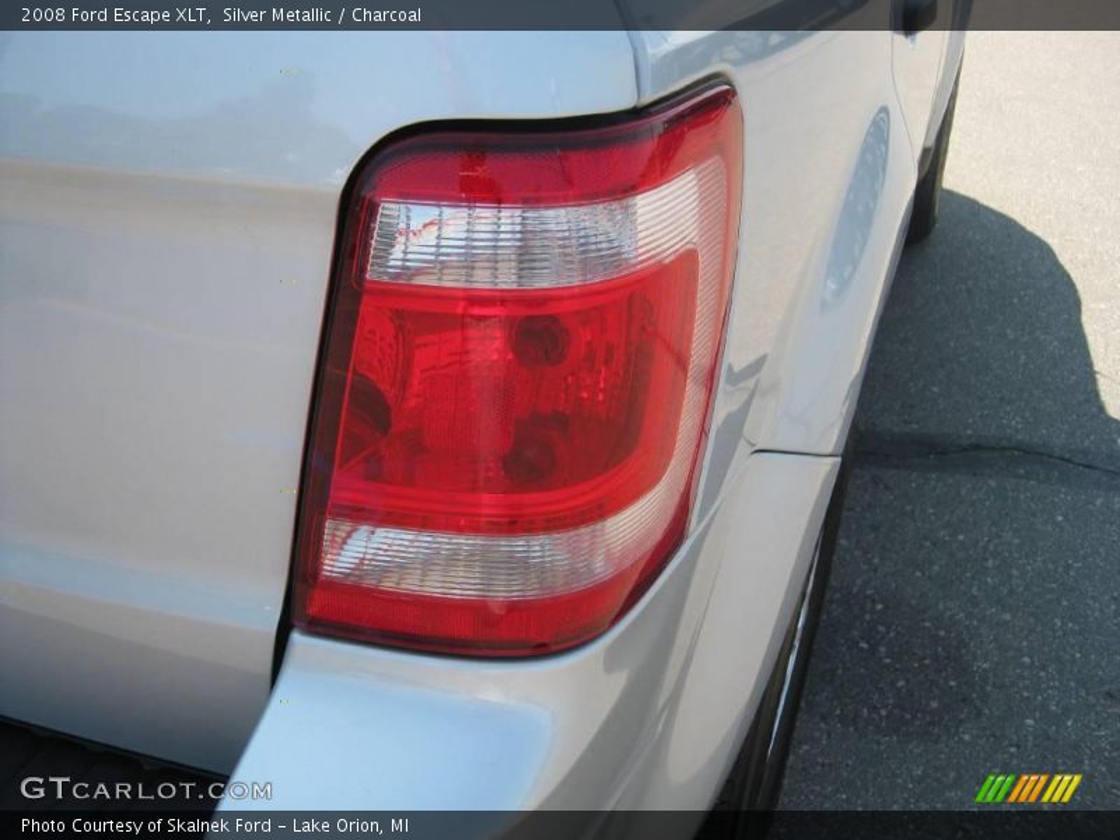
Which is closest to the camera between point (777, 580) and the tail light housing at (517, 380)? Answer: the tail light housing at (517, 380)
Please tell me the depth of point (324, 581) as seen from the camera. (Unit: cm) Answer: 130.7 cm
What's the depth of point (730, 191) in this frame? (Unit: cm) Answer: 131.1 cm
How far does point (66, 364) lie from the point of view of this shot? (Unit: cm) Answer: 129.9 cm
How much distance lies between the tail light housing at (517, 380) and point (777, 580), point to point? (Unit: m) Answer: 0.338 m
